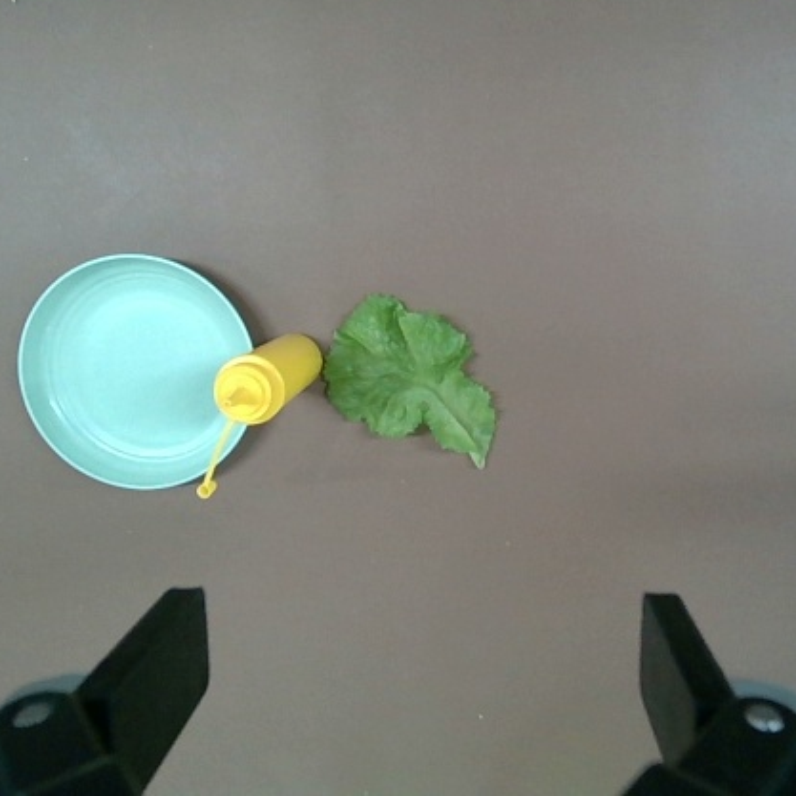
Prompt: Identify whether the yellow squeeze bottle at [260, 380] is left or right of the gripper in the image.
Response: Going by the photo, left.

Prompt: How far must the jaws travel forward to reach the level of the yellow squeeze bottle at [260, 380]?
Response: 12.7 inches from the fingertips.

